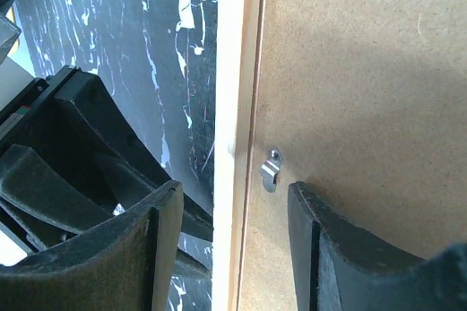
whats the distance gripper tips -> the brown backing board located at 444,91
Around 3.3in to the brown backing board located at 444,91.
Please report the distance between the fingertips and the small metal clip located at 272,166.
The fingertips are 0.8in from the small metal clip located at 272,166.
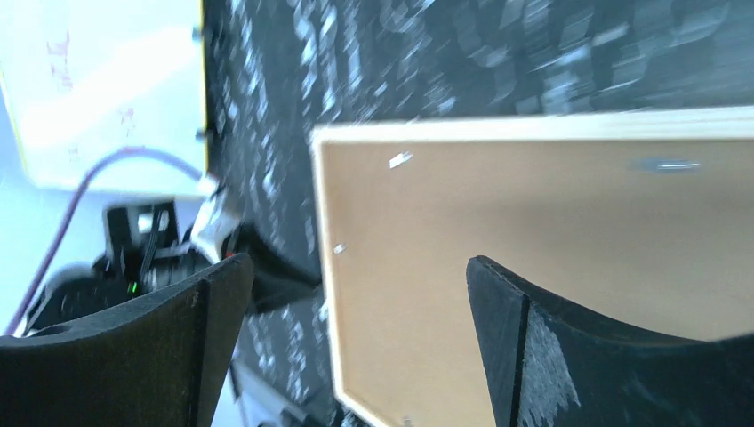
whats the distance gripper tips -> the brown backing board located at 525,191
Around 6.6in to the brown backing board located at 525,191.
